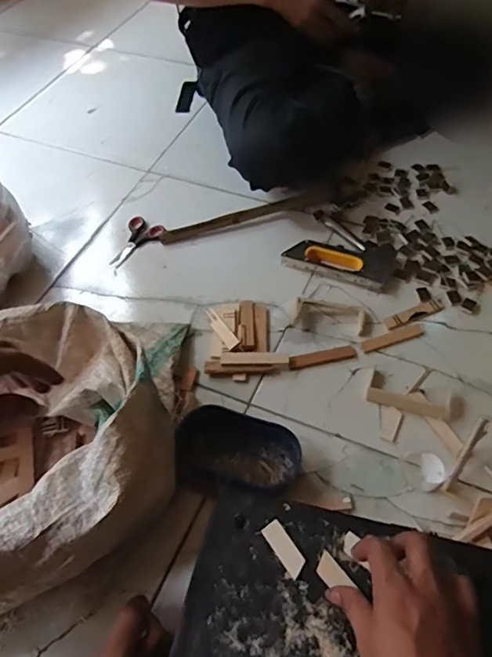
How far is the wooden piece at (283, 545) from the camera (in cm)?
47.0
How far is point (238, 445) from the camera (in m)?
0.626
